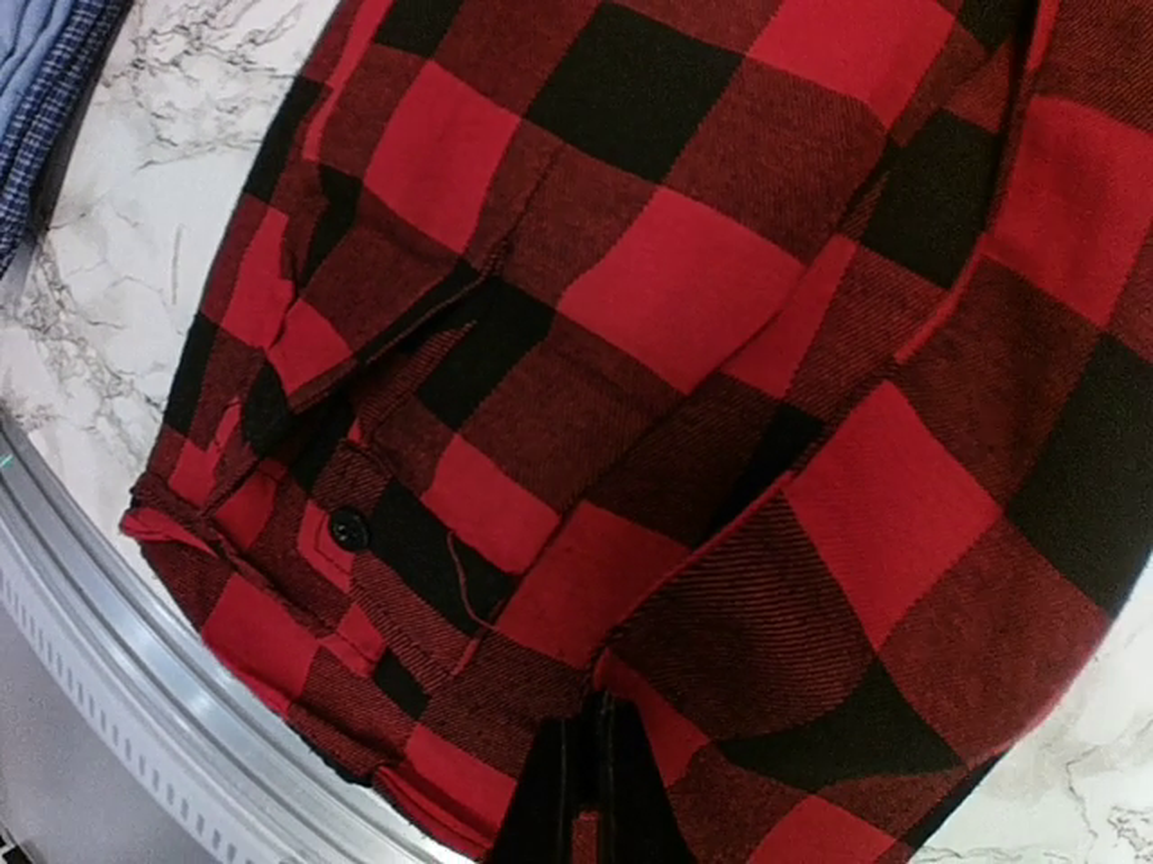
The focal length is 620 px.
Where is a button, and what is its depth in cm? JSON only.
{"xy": [346, 522], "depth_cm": 14.8}
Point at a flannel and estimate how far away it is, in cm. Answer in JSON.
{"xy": [674, 359], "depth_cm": 12.7}
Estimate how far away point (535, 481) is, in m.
0.130
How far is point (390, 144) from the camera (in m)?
0.137
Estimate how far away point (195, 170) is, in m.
0.181
